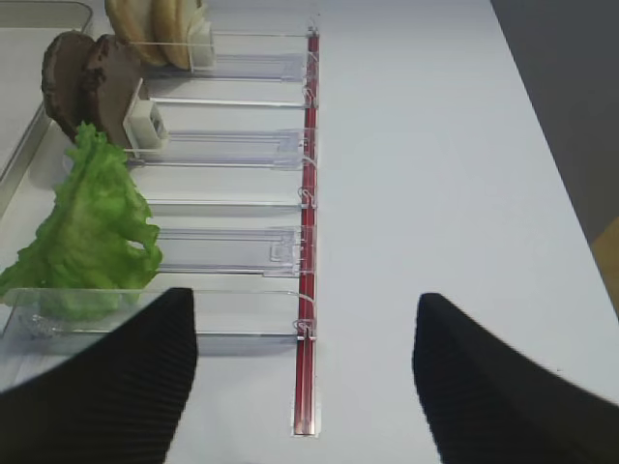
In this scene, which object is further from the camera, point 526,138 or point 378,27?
point 378,27

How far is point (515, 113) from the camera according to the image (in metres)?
0.437

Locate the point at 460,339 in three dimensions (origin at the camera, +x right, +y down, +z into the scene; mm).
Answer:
(29, 24, 93)

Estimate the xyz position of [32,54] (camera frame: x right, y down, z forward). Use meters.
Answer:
(-0.279, -0.163, 0.474)

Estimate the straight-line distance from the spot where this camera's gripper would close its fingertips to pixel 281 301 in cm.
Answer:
20.0

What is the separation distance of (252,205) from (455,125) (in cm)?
19.9

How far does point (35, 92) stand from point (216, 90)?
0.540ft

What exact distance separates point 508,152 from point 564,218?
0.075m

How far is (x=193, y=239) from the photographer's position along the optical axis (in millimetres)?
347

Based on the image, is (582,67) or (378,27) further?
(582,67)

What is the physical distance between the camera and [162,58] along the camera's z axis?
432 millimetres

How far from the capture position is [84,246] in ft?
0.933

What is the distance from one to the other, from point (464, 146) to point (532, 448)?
0.373 meters

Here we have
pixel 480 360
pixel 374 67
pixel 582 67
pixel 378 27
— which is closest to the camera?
pixel 480 360

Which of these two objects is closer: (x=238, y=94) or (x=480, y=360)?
(x=480, y=360)

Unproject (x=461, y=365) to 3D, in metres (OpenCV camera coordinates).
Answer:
(0.029, 0.029, 0.091)

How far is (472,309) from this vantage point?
0.318 metres

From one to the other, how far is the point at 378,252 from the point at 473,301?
7.2 centimetres

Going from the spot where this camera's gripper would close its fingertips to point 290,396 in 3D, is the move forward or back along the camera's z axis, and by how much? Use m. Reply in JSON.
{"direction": "forward", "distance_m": 0.160}

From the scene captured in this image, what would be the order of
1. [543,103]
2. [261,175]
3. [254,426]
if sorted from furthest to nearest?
[543,103] → [261,175] → [254,426]

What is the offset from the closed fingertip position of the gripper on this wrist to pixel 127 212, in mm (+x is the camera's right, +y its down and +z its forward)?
(-105, -28, 147)

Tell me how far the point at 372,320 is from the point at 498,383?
0.239 m

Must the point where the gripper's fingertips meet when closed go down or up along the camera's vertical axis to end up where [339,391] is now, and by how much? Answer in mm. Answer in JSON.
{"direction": "down", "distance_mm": 79}

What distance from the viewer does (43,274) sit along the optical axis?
0.287 metres

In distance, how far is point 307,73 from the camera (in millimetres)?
467

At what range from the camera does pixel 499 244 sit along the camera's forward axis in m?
0.350

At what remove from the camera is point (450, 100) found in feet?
1.468
